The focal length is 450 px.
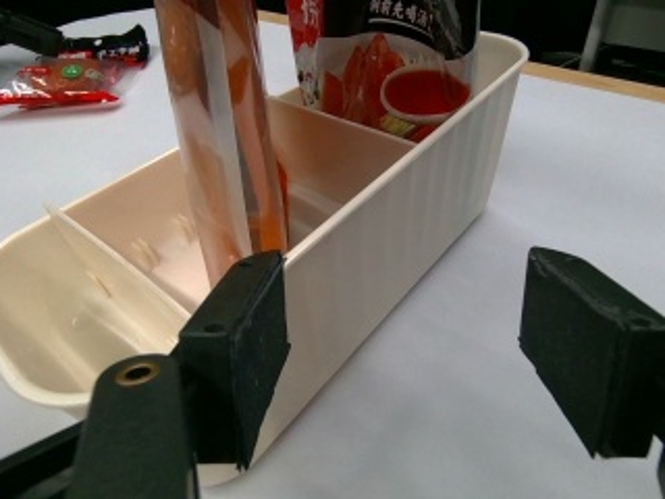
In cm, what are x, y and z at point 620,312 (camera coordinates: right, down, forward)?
(4.5, 1.0, 6.7)

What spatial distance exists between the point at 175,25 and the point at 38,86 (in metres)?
0.40

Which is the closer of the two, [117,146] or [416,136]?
[416,136]

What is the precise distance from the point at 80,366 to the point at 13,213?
0.16m

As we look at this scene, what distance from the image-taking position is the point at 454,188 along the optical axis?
0.647 feet

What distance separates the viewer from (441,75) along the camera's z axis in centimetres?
18.6

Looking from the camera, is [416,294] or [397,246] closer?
[397,246]

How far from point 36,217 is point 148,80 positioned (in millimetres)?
205

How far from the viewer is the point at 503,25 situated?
1537 millimetres

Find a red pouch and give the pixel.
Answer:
[383,63]

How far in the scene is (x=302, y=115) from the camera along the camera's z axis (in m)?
0.25

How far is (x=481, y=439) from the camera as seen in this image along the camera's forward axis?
170mm

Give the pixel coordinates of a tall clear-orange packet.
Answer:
(223,125)

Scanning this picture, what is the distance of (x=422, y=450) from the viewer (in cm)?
16.9

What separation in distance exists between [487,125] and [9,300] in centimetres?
21.9

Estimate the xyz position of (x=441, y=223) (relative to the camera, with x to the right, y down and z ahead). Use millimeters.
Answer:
(51, -12, 207)

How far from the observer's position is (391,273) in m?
0.18

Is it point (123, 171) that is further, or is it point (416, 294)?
point (123, 171)

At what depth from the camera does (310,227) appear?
0.866 feet
